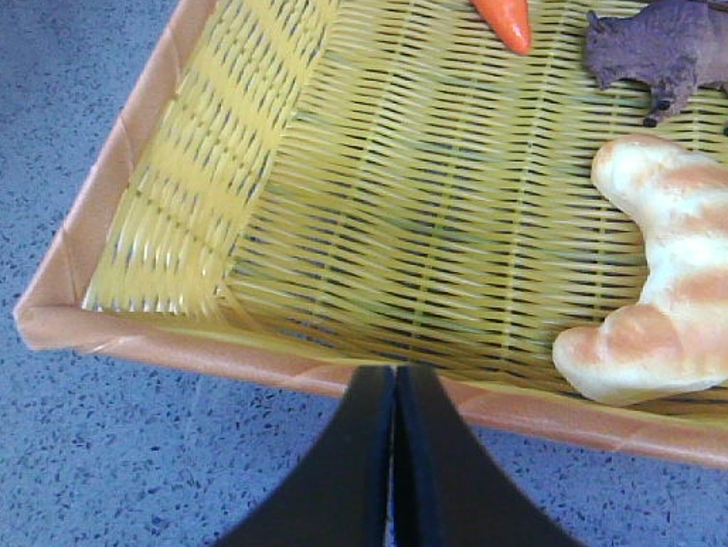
**Question:** Depth check: which is nearer the camera, the surface at <428, 271> or the surface at <123, 284>?
**Answer:** The surface at <123, 284>

**Question:** Estimate the camera's range to the surface at <649, 486>.
**Answer:** About 24.8 cm

**Question:** So how far away from us is the surface at <218, 308> in this picture?
**Answer:** About 27.2 cm

**Question:** From the camera, how far is the surface at <439, 128>?
**Answer:** About 31.2 cm

